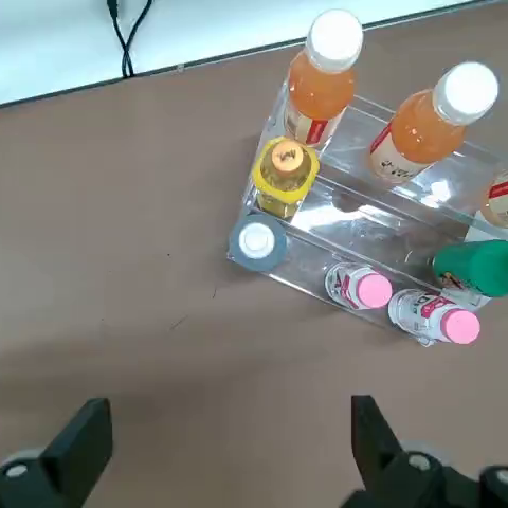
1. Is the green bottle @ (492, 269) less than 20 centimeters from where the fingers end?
no
